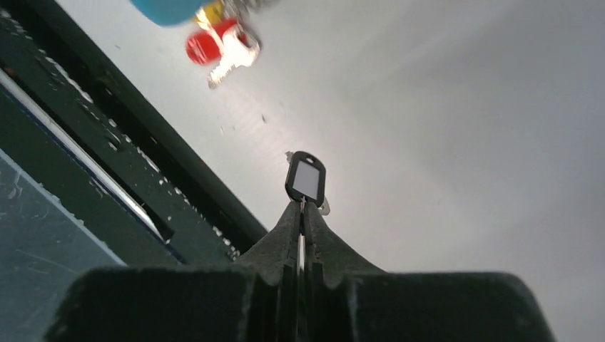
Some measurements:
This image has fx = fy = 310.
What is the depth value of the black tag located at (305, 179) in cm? 16.1 centimetres.
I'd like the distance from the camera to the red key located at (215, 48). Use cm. Its depth is about 22.8 centimetres.
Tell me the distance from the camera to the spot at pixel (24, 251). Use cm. The depth is 34.7 centimetres.
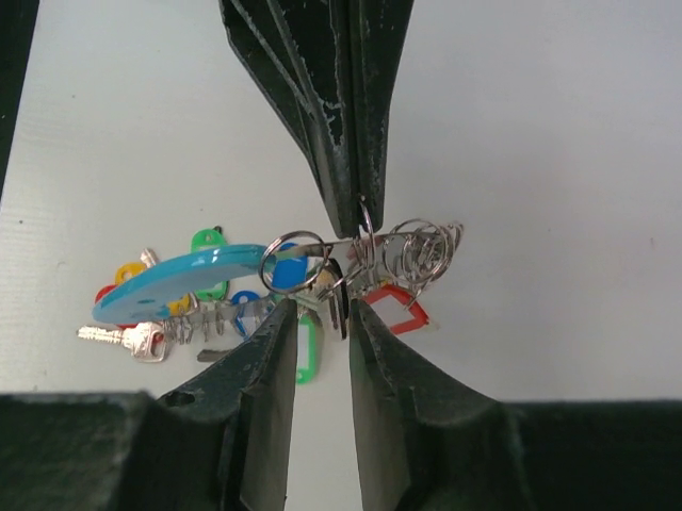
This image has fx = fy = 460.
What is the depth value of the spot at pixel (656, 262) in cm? 42.6 centimetres.
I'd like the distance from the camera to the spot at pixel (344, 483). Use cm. Its depth is about 29.2 centimetres.
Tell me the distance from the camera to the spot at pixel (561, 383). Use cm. The depth is 36.0 centimetres.
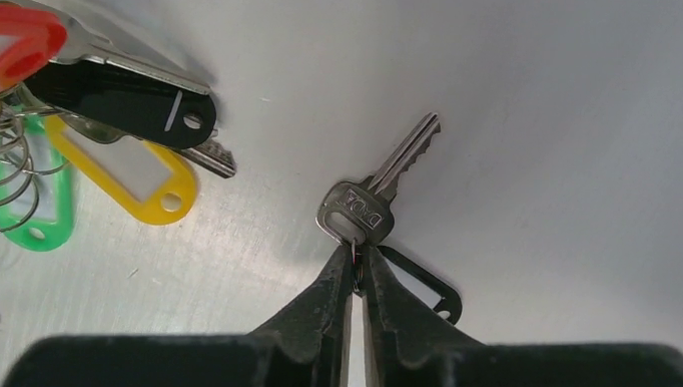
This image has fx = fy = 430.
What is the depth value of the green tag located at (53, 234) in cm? 14.5 centimetres.
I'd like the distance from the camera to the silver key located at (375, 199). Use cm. Its depth is about 14.4 centimetres.
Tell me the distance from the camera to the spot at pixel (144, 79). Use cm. The depth is 12.0 centimetres.
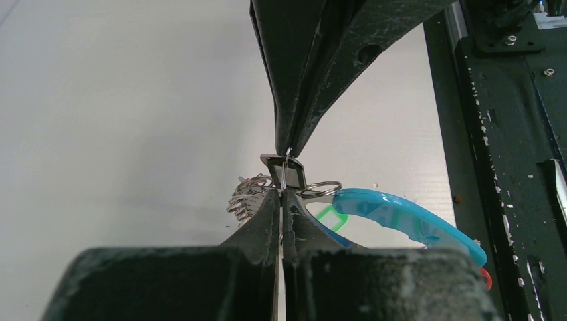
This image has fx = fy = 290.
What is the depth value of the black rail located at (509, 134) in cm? 29.1 centimetres.
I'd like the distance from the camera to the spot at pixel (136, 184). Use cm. Its depth is about 32.6 centimetres.
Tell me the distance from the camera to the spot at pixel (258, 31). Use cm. The depth is 9.3 centimetres.
